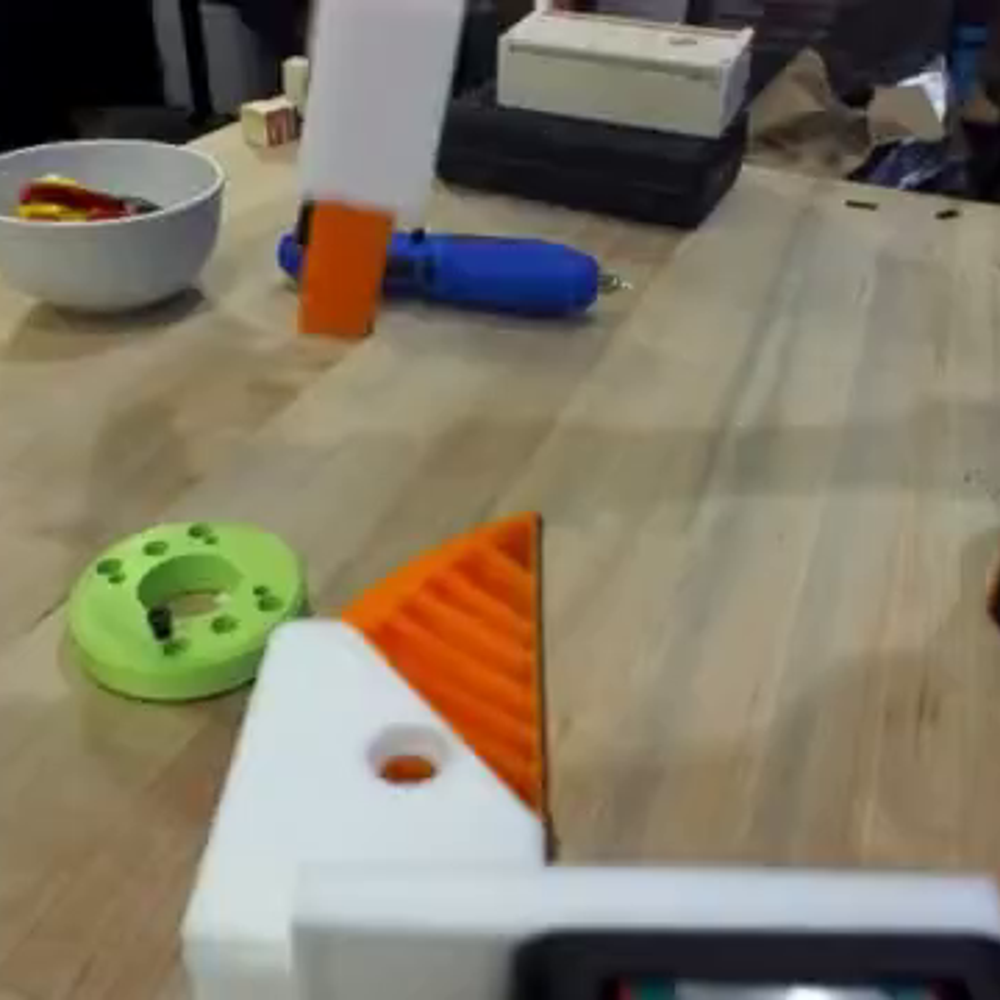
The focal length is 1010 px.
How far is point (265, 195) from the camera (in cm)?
81.1
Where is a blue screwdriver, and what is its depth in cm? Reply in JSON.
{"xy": [476, 273], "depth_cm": 62.9}
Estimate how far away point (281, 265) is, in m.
0.655
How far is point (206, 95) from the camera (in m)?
3.063
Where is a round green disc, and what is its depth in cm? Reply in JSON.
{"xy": [187, 593], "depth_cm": 41.3}
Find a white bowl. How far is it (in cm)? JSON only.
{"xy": [112, 265], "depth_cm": 57.1}
